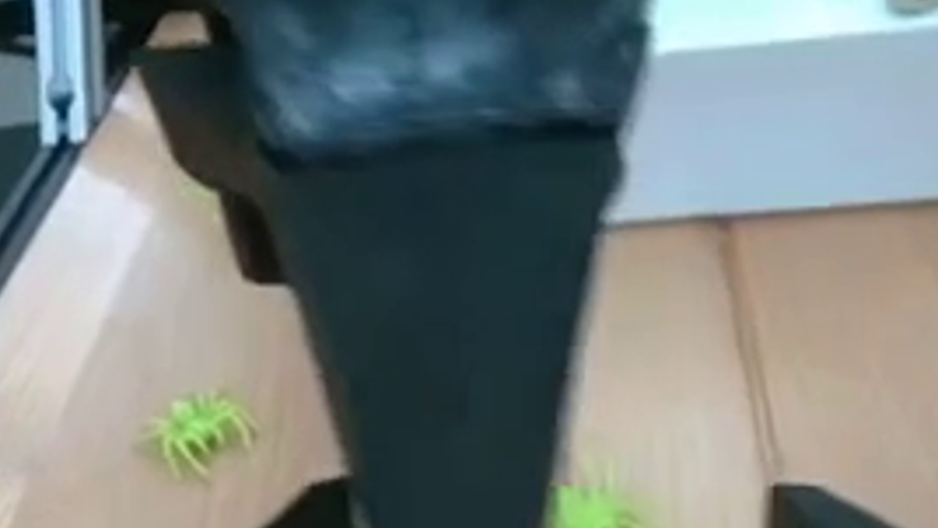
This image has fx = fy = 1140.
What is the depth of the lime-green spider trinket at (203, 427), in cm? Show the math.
True size: about 2.2 cm
Opposite edges: (163, 455), (235, 405)
Size in pixels = sqrt((235 - 163)^2 + (455 - 405)^2) = 88 px
Depth = focal length * true size / size in pixels = 1140 * 2.2 / 88 = 28.5 cm
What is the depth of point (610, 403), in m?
0.277
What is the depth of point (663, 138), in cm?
30.4
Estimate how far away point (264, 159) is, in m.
0.093
